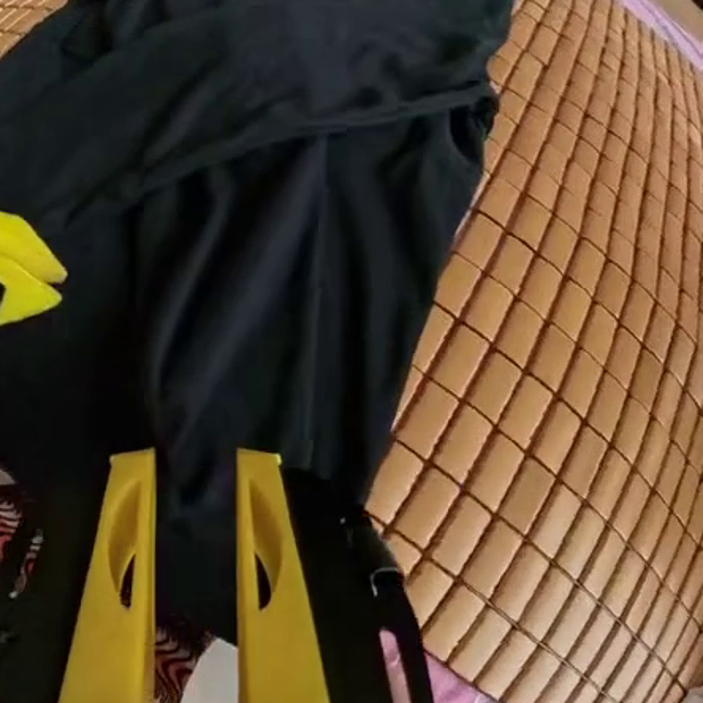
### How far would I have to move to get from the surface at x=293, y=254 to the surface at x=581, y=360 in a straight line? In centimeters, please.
~18.5 cm.

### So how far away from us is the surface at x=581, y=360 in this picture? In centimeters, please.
~27.4 cm.

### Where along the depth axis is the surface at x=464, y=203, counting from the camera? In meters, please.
~0.282 m.

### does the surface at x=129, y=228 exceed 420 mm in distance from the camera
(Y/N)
N.

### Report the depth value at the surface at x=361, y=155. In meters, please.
~0.272 m.

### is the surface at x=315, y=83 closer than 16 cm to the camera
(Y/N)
N.

